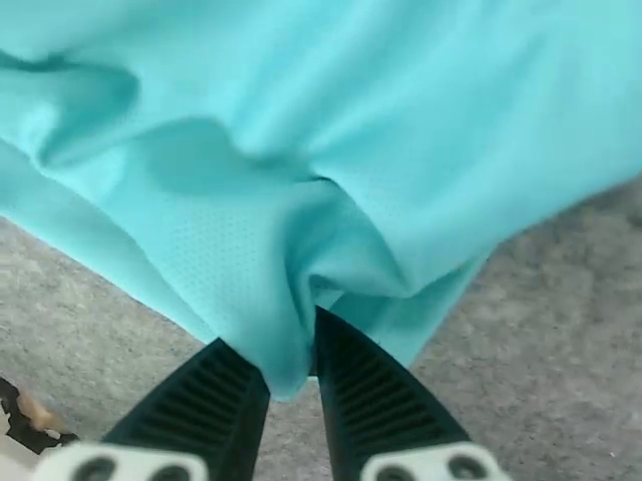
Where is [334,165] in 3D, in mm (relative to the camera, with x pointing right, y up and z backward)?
(1, 20, -120)

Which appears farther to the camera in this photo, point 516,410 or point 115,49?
point 516,410

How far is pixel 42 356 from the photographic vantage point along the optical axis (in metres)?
0.20

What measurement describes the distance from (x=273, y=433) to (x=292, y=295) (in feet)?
0.35

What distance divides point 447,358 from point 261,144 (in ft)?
0.32

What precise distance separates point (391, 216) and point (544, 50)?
51 mm

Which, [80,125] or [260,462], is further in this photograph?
[260,462]

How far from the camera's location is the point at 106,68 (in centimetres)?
12.2

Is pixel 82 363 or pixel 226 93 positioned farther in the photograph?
pixel 82 363

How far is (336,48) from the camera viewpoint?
10.8 cm

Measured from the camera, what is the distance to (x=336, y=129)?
118 millimetres

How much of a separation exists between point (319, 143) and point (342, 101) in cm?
1.3

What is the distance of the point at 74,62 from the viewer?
12.3cm

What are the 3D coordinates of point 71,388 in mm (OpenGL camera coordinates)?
(-121, -69, -211)

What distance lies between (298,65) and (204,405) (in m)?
0.08

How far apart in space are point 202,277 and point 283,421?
0.353ft

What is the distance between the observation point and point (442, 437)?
82 mm

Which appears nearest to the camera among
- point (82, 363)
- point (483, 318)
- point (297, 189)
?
point (297, 189)

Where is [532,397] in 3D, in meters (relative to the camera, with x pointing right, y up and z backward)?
(0.072, -0.056, -0.161)

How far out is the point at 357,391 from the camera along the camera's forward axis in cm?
9.6

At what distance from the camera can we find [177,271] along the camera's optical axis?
118mm

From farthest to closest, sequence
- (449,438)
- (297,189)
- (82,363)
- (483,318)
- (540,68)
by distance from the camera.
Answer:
(82,363)
(483,318)
(297,189)
(540,68)
(449,438)

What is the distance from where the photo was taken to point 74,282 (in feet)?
0.57
